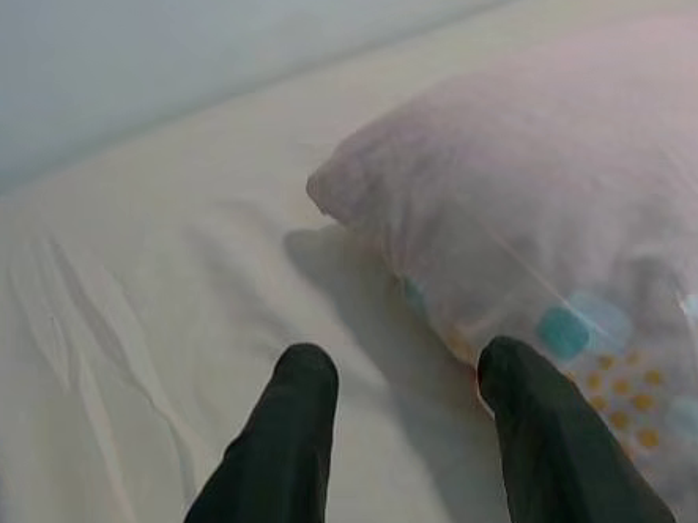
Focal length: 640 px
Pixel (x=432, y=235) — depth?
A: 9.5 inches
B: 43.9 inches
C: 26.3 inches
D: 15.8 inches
D
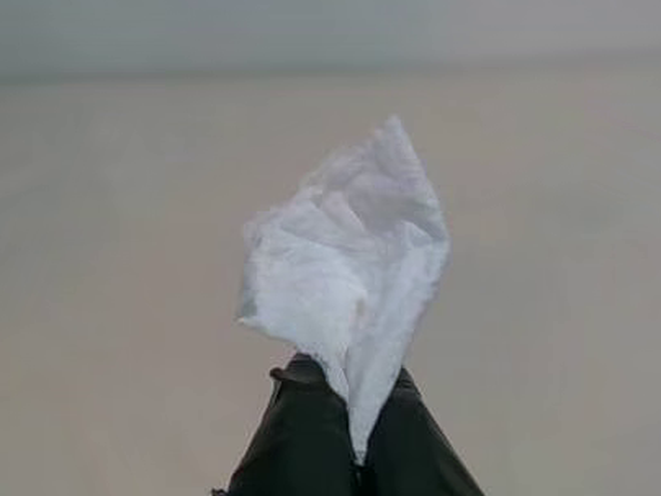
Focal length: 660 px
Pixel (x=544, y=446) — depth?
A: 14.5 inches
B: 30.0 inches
A
